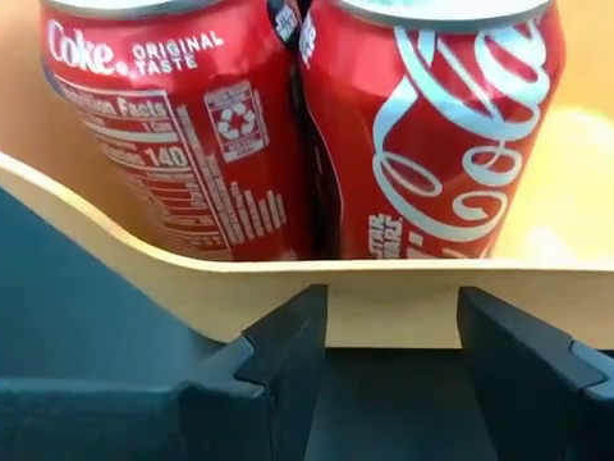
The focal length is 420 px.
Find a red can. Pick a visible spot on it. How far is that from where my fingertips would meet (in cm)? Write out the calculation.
Where the fingertips would meet: at (394, 307), depth ≈ 11.0 cm
Red can: at (432, 72), depth ≈ 8.4 cm
Ahead = object depth − fingertip depth = 8.4 − 11.0 = -2.6 cm
Right of the fingertips ≈ 0.6 cm
Down from the fingertips ≈ -5.2 cm
Straight-line distance = √(ahead² + right² + down²) = √((-2.6)² + 0.6² + (-5.2)²) = 5.8 cm
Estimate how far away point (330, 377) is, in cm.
16.5
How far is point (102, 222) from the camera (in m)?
0.09
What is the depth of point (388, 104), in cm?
8.8
